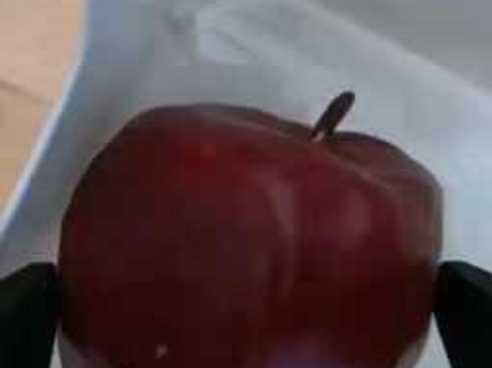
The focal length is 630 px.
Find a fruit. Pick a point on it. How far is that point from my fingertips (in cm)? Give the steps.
Where the fingertips would meet: at (243, 298), depth ≈ 10.9 cm
Fruit: at (251, 228), depth ≈ 8.4 cm
Ahead = object depth - fingertip depth = 8.4 - 10.9 = -2.5 cm
Right of the fingertips ≈ -0.1 cm
Down from the fingertips ≈ -1.4 cm
Total distance = sqrt(ahead^2 + right^2 + down^2) = sqrt((-2.5)^2 + (-0.1)^2 + (-1.4)^2) = 2.9 cm
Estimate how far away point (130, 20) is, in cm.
13.7
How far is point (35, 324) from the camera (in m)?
0.09
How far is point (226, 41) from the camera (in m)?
0.14
